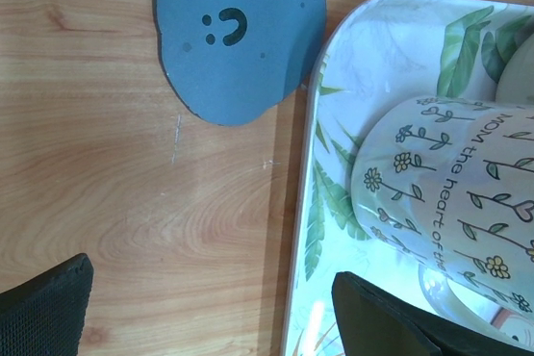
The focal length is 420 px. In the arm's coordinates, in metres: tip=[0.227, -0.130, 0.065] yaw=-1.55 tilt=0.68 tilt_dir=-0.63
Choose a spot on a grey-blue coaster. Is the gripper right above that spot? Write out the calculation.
Grey-blue coaster: at (241, 31)
Going straight down, the gripper lands at: (159, 221)
Error right in the picture ≈ 0.038 m
Error up in the picture ≈ 0.085 m
Picture right, in the arm's axes = (cos(yaw), sin(yaw)) = (cos(-1.55), sin(-1.55)) = (0.021, -1.000)
Picture up, in the arm's axes = (-sin(yaw), cos(yaw)) = (1.000, 0.021)
Move = error right * picture right + error up * picture up = 0.038 * (0.021, -1.000) + 0.085 * (1.000, 0.021) = (0.086, -0.036) m
Goal = tip + move = (0.227, -0.130) + (0.086, -0.036) = (0.313, -0.166) m
Length of the move = sqrt(0.086^2 + (-0.036)^2) = 0.093 m
Lined up (within 0.02 m)? 0.093 >= 0.02, so no
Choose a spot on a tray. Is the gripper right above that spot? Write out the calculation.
Tray: at (388, 62)
Going straight down, the gripper lands at: (159, 221)
Error right in the picture ≈ 0.127 m
Error up in the picture ≈ 0.074 m
Picture right, in the arm's axes = (cos(yaw), sin(yaw)) = (cos(-1.55), sin(-1.55)) = (0.021, -1.000)
Picture up, in the arm's axes = (-sin(yaw), cos(yaw)) = (1.000, 0.021)
Move = error right * picture right + error up * picture up = 0.127 * (0.021, -1.000) + 0.074 * (1.000, 0.021) = (0.077, -0.125) m
Goal = tip + move = (0.227, -0.130) + (0.077, -0.125) = (0.304, -0.255) m
Length of the move = sqrt(0.077^2 + (-0.125)^2) = 0.147 m
Lined up (within 0.02 m)? 0.147 >= 0.02, so no
